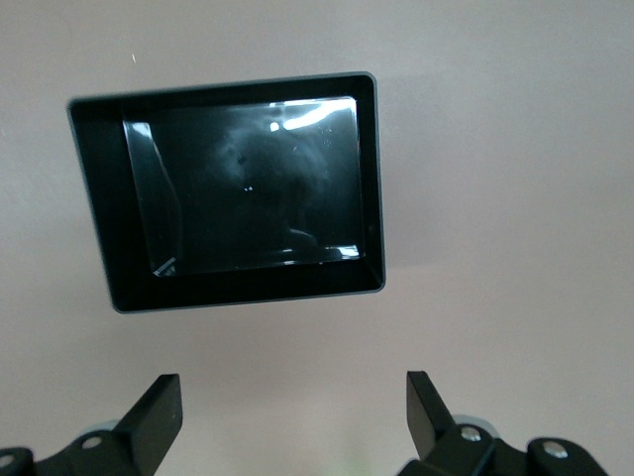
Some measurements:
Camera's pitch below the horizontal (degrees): 76
